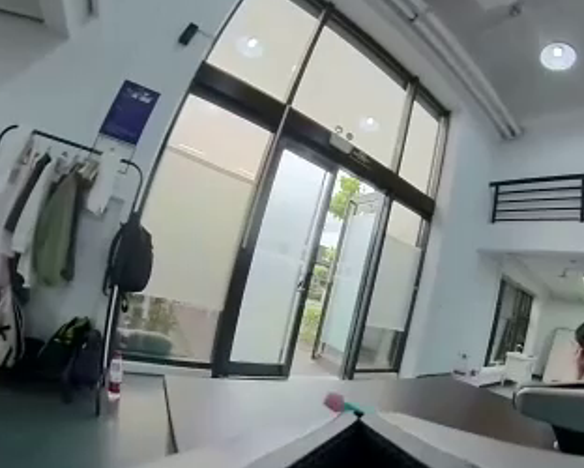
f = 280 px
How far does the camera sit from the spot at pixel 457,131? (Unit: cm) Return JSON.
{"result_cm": 393.0}
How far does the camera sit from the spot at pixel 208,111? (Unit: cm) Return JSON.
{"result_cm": 255.8}
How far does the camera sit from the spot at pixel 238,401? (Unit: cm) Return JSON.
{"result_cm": 55.1}
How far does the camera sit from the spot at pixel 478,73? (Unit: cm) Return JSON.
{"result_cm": 342.0}
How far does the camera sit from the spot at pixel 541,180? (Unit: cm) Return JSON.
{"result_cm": 350.6}
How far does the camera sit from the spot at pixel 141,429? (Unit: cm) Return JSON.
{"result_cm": 139.0}
